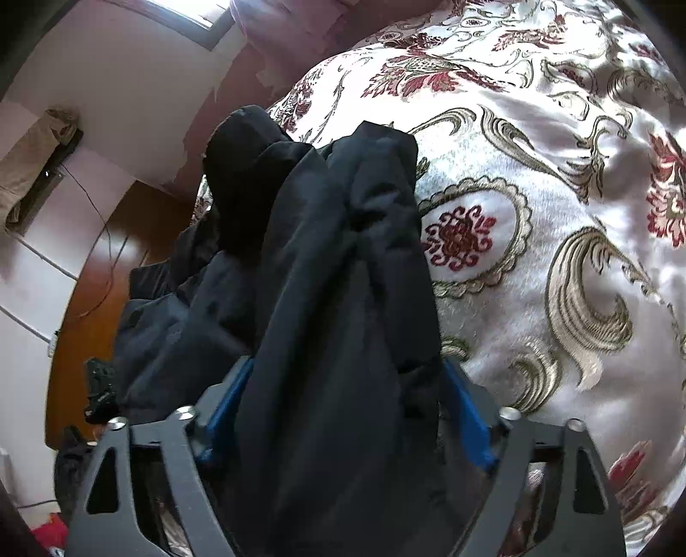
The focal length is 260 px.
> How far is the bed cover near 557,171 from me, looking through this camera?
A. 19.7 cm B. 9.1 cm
B
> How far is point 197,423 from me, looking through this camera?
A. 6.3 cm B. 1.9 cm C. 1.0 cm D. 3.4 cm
A
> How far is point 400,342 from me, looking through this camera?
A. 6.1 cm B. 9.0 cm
B
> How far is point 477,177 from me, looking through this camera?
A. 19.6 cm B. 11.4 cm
B
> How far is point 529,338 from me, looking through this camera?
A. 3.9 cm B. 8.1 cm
B
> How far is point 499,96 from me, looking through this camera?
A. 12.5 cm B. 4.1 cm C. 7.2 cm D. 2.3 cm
A
